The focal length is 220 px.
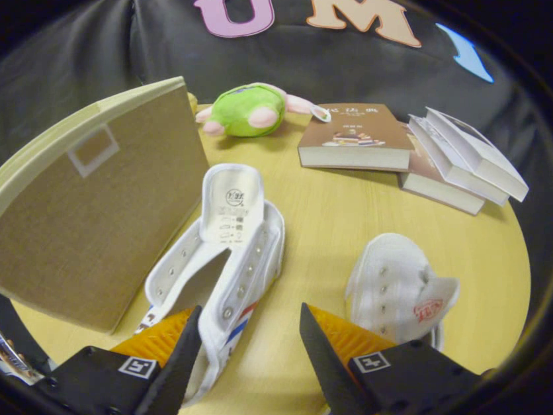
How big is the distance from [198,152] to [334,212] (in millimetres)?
190

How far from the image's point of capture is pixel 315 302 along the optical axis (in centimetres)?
18.1

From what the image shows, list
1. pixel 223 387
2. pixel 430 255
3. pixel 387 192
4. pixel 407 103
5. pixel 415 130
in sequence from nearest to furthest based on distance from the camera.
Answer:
pixel 223 387
pixel 430 255
pixel 387 192
pixel 415 130
pixel 407 103

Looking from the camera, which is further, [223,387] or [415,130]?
[415,130]

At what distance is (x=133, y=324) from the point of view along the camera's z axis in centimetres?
15.6

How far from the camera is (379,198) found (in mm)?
287

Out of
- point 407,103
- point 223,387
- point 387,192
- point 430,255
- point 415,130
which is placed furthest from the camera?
point 407,103

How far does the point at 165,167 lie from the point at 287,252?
0.163m

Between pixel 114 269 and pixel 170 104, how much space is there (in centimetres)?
19.1

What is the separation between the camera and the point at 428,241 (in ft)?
0.752

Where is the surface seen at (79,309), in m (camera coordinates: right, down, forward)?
(-0.161, 0.093, 0.102)

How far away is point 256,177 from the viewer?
0.574ft

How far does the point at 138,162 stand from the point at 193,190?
0.346ft

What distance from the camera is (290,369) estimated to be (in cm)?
13.2

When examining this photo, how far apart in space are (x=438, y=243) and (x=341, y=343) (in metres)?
0.233

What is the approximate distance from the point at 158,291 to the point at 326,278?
0.153 meters

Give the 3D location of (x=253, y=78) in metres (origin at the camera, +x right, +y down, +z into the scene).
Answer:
(-0.068, -0.541, 0.654)

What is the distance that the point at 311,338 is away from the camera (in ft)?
0.345

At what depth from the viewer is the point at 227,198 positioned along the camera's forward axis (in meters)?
0.174

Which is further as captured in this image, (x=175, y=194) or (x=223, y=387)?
(x=175, y=194)

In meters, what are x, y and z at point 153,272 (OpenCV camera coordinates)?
(-0.081, 0.048, 0.121)

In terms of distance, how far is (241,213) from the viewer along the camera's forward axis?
177 millimetres

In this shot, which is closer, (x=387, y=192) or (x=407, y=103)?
(x=387, y=192)
